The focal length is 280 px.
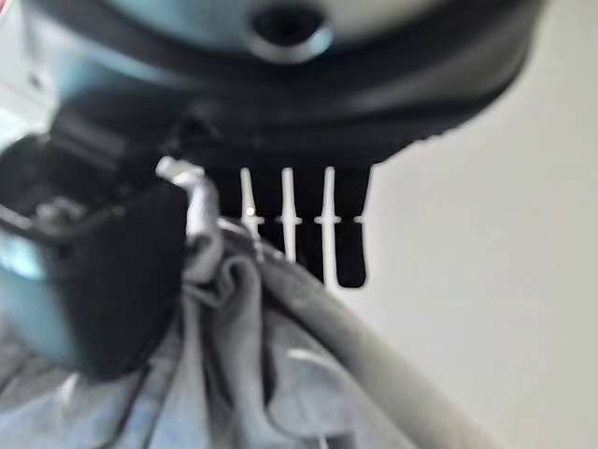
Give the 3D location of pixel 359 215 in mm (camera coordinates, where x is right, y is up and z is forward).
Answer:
(27, 8, 123)

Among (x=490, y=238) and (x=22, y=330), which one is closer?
(x=22, y=330)

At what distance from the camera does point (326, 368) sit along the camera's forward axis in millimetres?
67

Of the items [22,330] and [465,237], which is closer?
[22,330]

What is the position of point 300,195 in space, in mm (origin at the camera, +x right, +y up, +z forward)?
(1, 16, 116)

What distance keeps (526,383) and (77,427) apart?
530mm

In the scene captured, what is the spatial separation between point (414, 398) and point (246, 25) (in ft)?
0.315

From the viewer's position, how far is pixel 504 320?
42.4 centimetres

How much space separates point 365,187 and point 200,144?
0.231ft

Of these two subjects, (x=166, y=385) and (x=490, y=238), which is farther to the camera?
(x=490, y=238)

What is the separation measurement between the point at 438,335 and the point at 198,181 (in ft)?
1.579

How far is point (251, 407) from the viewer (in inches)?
2.55

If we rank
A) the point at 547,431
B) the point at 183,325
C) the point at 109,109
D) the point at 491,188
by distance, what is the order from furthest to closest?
the point at 491,188 → the point at 547,431 → the point at 183,325 → the point at 109,109

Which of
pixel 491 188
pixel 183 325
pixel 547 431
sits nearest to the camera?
pixel 183 325

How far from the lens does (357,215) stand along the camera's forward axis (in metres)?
0.122

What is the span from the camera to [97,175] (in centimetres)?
5.6

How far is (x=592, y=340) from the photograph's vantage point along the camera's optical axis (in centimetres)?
38.5

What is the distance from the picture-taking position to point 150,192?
0.198 feet

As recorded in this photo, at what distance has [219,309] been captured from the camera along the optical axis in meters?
0.077

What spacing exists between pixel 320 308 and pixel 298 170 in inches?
2.01

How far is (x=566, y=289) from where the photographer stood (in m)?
0.404

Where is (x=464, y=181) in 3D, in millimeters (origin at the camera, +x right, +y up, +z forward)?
(288, 90, 488)
